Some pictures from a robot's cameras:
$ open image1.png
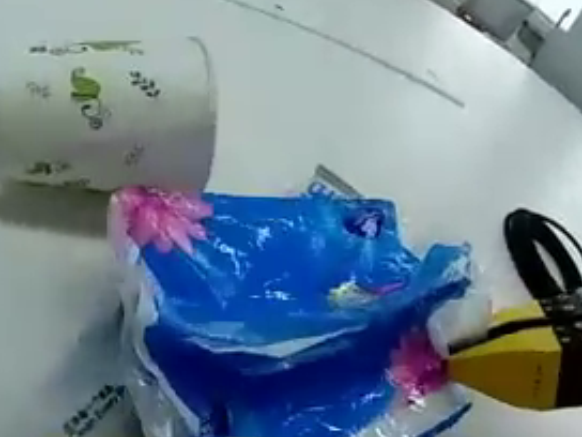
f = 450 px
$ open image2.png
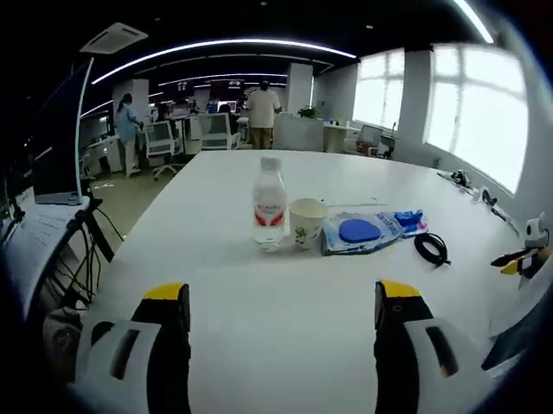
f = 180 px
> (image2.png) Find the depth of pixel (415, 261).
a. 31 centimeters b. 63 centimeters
a.
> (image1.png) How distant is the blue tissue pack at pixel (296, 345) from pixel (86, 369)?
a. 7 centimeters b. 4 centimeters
a.
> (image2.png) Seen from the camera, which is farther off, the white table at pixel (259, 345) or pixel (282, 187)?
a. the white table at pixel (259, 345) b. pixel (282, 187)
b.
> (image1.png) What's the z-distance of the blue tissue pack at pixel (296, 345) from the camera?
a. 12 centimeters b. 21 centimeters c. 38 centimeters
a.
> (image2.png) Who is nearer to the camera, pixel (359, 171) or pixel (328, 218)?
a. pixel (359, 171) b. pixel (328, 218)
b.
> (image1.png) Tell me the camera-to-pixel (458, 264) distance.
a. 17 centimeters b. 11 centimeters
a.
